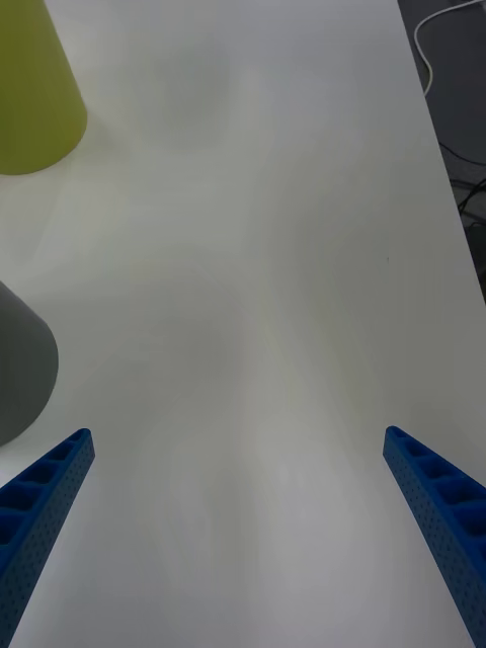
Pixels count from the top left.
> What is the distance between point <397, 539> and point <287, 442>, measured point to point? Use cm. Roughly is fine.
Around 12 centimeters, point to point.
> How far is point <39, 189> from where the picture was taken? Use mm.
Approximately 489 millimeters.
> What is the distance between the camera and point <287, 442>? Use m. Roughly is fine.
Somewhere near 0.36 meters.
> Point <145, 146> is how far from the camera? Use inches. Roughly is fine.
Around 20 inches.
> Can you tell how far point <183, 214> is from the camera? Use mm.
Somewhere near 458 millimeters.
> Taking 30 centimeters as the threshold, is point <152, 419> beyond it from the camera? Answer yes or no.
Yes.
